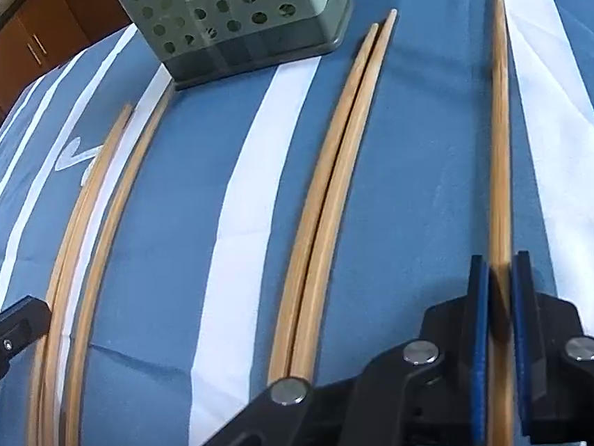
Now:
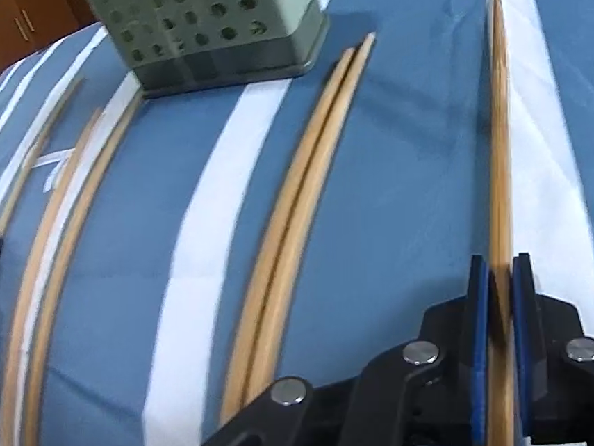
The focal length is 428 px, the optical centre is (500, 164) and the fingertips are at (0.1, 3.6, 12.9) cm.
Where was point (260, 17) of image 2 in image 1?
[289, 0]
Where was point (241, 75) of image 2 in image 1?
[273, 57]
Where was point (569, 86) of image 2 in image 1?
[580, 41]
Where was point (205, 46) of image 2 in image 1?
[238, 32]
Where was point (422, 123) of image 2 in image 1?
[448, 83]
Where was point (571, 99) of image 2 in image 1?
[583, 52]
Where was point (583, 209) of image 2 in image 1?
out of view
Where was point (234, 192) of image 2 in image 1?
[274, 160]
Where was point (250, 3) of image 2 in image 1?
out of view
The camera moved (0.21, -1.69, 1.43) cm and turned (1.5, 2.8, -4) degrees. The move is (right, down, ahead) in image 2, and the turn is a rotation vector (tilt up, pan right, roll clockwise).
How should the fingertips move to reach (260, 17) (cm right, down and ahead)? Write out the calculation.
Same point in image 1: (289, 0)
Lens distortion: too large to triangulate
Depth ≈ 16.9 cm
Right of the camera ≈ -11.2 cm
Down from the camera ≈ -6.8 cm
Offset = (right, down, depth) − fingertips = (-11.2, -6.8, 16.9) − (0.1, 3.6, 12.9) = (-11.3, -10.4, 4.0) cm
Would closing now pinch that exact spot? no
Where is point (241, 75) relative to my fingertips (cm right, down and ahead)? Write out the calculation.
Same point in image 1: (273, 57)
Lens distortion: too large to triangulate
Depth ≈ 19.2 cm
Right of the camera ≈ -13.6 cm
Down from the camera ≈ -4.7 cm
Offset = (right, down, depth) − fingertips = (-13.6, -4.7, 19.2) − (0.1, 3.6, 12.9) = (-13.7, -8.3, 6.3) cm
Would closing now pinch that exact spot? no
